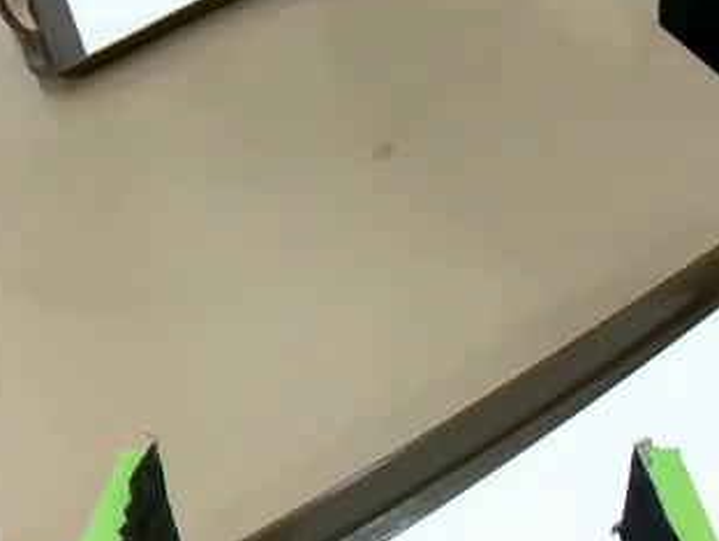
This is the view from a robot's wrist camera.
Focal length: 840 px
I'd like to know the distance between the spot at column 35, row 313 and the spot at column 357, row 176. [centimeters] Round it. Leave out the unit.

25

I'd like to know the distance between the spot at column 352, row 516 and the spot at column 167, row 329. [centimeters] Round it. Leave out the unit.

18

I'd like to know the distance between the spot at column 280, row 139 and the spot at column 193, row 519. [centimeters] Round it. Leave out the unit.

28

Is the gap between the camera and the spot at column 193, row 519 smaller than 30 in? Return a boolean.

True

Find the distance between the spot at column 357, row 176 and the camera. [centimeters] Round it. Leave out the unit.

57

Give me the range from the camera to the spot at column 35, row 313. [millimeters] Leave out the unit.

563

